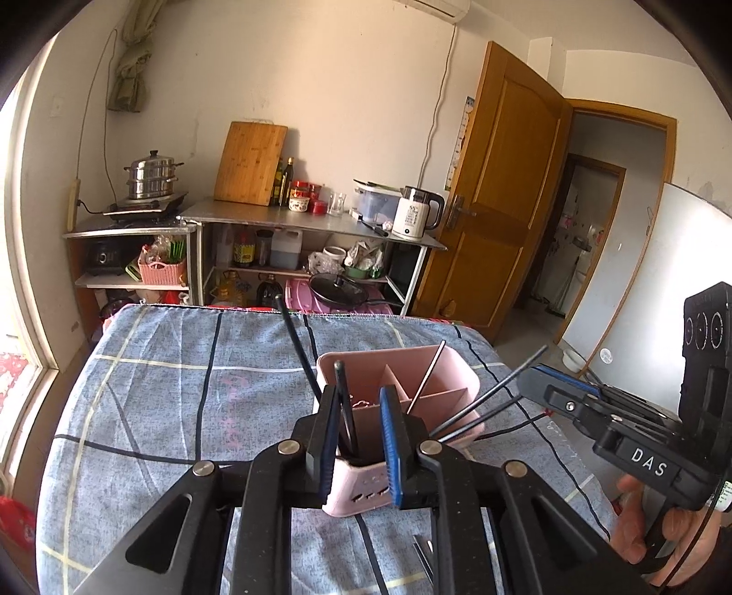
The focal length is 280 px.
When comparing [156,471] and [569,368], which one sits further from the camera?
[569,368]

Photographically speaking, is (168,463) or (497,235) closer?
(168,463)

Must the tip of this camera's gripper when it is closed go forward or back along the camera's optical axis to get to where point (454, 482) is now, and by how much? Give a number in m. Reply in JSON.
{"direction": "back", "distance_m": 0.068}

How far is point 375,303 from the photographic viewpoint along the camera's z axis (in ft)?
4.73

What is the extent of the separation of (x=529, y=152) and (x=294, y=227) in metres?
1.38

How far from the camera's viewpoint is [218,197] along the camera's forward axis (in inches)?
48.20

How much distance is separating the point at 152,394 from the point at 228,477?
33.0 centimetres

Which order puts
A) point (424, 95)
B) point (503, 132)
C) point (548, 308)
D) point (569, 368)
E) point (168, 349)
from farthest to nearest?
1. point (548, 308)
2. point (569, 368)
3. point (424, 95)
4. point (503, 132)
5. point (168, 349)

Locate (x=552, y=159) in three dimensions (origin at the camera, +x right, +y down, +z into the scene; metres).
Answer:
(1.191, -1.012, 1.244)

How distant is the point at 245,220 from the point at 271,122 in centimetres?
65.9

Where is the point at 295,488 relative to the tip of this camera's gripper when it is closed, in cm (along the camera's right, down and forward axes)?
(-1.8, 1.0, -6.6)

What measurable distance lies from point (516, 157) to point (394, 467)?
1709mm

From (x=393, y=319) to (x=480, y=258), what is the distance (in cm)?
118.3

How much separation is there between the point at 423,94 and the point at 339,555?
189.2cm

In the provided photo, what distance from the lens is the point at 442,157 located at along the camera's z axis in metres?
1.48

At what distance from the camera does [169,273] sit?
97.2 centimetres

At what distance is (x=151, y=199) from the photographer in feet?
2.83

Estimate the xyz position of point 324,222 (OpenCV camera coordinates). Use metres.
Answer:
(-0.175, -0.448, 1.224)

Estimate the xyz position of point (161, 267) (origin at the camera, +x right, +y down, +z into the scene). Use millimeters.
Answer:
(-847, -221, 950)

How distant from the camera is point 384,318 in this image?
0.58 metres

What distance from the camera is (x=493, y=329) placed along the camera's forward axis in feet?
6.29

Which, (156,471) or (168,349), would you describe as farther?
(168,349)

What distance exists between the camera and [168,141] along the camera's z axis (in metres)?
1.00

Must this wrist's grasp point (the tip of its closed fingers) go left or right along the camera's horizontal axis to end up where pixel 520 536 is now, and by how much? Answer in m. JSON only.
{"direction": "right", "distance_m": 0.037}

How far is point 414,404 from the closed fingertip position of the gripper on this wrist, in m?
0.12

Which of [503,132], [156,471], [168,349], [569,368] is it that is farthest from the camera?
[569,368]

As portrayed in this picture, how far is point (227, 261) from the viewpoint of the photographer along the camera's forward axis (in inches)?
52.66
